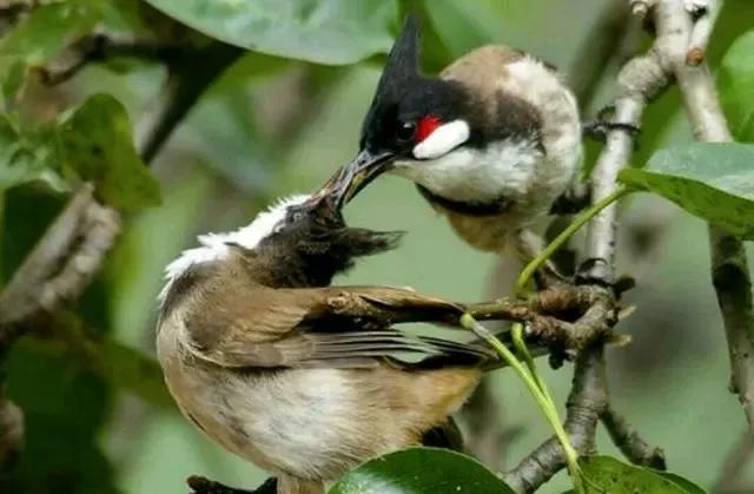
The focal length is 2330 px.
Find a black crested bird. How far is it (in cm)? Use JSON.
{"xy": [476, 138], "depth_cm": 65.0}
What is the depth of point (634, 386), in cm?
85.8
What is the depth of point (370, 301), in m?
0.436
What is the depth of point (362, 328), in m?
0.448
